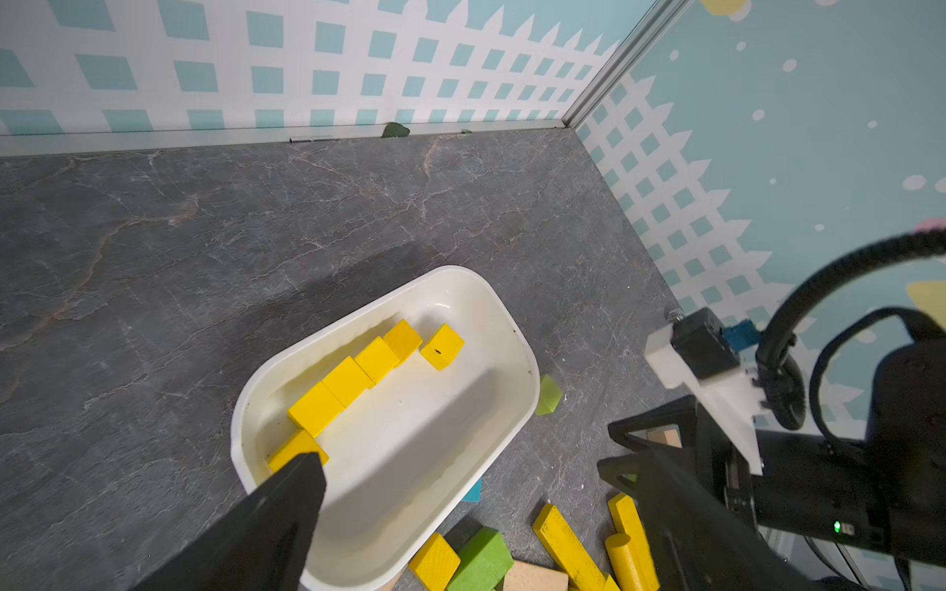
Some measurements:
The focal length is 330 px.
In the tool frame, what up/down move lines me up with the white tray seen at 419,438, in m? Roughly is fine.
down by 0.18 m
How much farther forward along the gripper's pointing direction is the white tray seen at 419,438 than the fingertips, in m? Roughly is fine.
0.16 m
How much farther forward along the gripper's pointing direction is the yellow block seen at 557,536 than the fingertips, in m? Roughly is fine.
0.13 m
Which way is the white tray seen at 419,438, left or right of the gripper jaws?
left
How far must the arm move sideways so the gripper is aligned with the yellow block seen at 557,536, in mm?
right by 81 mm
